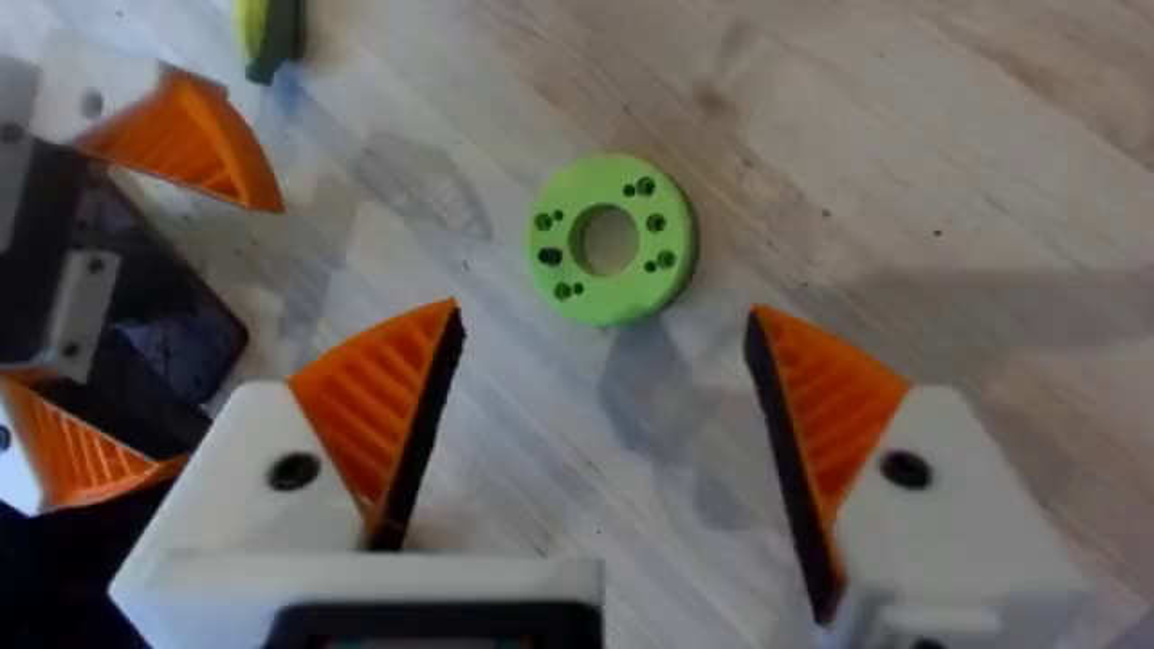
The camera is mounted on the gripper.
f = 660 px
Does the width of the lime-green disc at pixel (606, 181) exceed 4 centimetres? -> Yep
